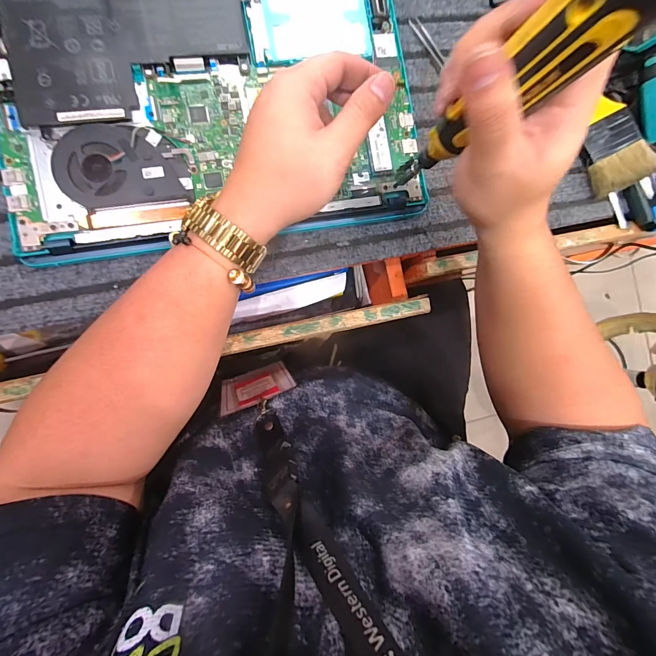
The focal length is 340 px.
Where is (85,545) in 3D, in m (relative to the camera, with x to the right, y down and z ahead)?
(-0.151, 0.135, 0.206)

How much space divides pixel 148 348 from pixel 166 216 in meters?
0.13

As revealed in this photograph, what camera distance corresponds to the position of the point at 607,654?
0.592 ft

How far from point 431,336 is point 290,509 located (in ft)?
1.12

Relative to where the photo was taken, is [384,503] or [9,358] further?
[9,358]

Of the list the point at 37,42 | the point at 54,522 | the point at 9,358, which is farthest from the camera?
the point at 9,358

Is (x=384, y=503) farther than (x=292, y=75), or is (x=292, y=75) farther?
(x=384, y=503)

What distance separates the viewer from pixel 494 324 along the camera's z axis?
1.015 ft

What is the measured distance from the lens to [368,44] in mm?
316

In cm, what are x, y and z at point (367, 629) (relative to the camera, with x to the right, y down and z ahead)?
(2.1, 16.3, 18.7)

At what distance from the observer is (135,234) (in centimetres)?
27.5

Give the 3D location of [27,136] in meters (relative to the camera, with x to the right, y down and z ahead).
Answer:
(-0.245, -0.156, 0.262)

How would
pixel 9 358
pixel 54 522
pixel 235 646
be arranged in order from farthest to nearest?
pixel 9 358 > pixel 54 522 > pixel 235 646

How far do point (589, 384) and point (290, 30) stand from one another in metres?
0.41

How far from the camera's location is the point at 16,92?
258 millimetres

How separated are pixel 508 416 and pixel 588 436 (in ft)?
0.23

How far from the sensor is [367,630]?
0.19 meters

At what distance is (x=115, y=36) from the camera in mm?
268

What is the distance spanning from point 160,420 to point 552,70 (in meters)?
0.31

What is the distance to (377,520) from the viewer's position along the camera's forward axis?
233 millimetres

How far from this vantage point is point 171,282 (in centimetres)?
21.8

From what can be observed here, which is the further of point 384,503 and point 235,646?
point 384,503

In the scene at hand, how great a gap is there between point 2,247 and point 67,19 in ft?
0.64
